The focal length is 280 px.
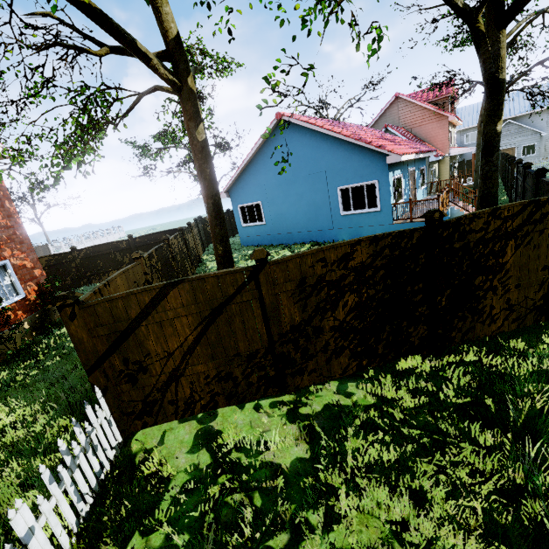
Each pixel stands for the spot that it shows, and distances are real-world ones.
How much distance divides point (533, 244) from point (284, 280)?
447 centimetres

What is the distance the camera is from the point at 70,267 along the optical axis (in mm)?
15965

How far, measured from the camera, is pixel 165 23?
5924mm

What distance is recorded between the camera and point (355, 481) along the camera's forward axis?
3.34 m

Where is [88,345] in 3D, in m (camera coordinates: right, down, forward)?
(-2.71, 1.04, 4.10)

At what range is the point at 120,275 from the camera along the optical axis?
5790 millimetres

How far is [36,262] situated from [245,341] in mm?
11213

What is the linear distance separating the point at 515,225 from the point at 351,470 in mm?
4710

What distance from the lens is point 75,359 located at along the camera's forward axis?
736 centimetres

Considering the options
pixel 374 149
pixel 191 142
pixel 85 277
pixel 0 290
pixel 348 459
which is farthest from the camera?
pixel 85 277

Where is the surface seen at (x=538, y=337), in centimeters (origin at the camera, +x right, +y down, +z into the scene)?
(490, 117, 519)

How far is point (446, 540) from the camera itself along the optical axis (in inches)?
105

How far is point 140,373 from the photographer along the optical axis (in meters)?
4.47

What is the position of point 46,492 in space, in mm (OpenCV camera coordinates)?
(-3195, 3053, 3953)

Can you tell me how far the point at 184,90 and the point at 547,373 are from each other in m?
8.55

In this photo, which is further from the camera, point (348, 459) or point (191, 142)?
point (191, 142)

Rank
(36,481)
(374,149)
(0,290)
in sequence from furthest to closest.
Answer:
(374,149) → (0,290) → (36,481)

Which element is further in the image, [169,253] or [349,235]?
[349,235]

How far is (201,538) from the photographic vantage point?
304 centimetres

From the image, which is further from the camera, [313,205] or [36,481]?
[313,205]

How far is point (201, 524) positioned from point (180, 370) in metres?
2.00

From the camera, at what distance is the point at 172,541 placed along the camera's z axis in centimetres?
306

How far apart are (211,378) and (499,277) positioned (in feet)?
17.5
